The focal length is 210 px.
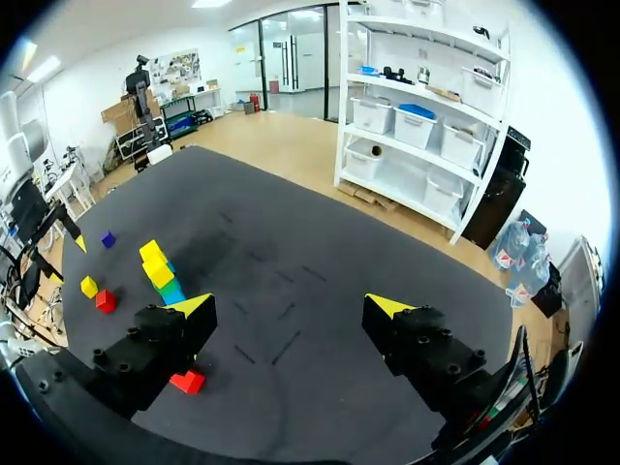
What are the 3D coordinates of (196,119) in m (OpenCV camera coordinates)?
(-1.876, -1.975, 3.093)

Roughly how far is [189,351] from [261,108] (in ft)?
14.63

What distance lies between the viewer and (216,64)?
2.85 meters

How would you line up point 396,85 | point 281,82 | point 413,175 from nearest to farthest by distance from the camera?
point 396,85 < point 413,175 < point 281,82

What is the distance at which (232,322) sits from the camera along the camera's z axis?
0.26 metres

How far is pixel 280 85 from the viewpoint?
3.24m

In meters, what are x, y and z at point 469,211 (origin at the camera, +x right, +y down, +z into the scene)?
(1.183, -0.100, 1.043)

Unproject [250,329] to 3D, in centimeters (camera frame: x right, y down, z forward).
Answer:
(-6.5, 14.3, 25.2)

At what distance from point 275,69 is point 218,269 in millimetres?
4110

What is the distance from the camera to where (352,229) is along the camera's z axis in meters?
0.39

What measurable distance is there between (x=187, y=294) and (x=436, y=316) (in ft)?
1.09

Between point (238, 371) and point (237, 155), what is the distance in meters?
2.39

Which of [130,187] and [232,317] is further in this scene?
[130,187]

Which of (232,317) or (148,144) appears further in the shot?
(148,144)

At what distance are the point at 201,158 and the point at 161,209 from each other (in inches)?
10.95

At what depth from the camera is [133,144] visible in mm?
2309

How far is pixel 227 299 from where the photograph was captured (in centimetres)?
28.5

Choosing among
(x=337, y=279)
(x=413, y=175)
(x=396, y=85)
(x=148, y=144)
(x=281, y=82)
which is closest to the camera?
(x=337, y=279)

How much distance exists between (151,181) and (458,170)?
5.108ft

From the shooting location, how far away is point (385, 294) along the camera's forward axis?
284 millimetres

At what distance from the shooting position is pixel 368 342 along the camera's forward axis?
23.4cm

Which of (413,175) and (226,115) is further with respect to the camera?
(226,115)

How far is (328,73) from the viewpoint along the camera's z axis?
2563mm
